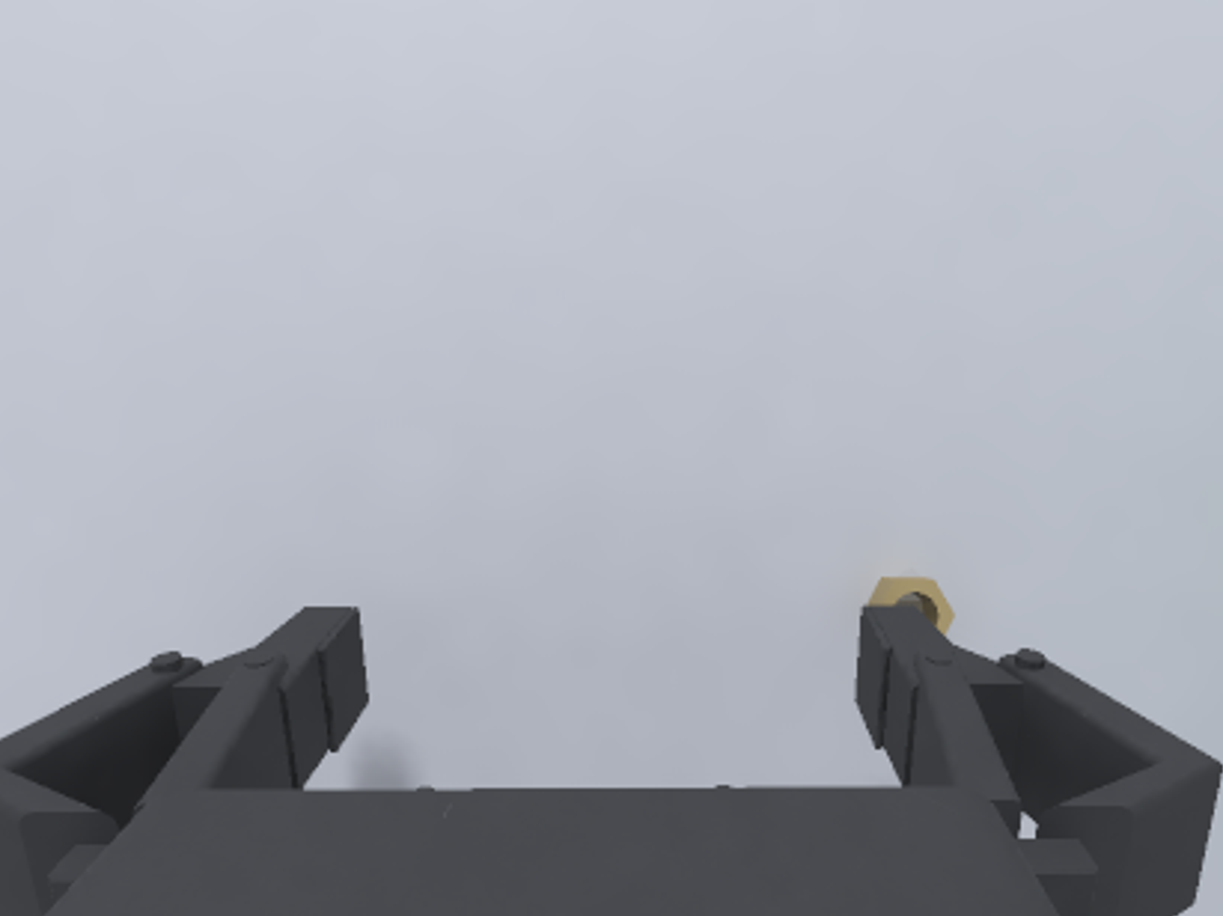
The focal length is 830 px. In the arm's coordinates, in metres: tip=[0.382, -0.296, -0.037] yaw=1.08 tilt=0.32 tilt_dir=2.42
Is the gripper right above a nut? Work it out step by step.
Nut: pixel (920, 593)
Going straight down, the gripper lands at: (610, 637)
Offset right in the picture ~ 0.069 m
Offset up in the picture ~ 0.009 m
Picture right, in the arm's axes = (cos(yaw), sin(yaw)) = (cos(1.08), sin(1.08)) = (0.471, 0.882)
Picture up, in the arm's axes = (-sin(yaw), cos(yaw)) = (-0.882, 0.471)
Move = offset right * picture right + offset up * picture up = 0.069 * (0.471, 0.882) + 0.009 * (-0.882, 0.471) = (0.025, 0.065) m
Goal = tip + move = (0.382, -0.296) + (0.025, 0.065) = (0.407, -0.231) m
Length of the move = sqrt(0.025**2 + 0.065**2) = 0.070 m
Lined up (within 0.02 m)? 0.070 >= 0.02, so no
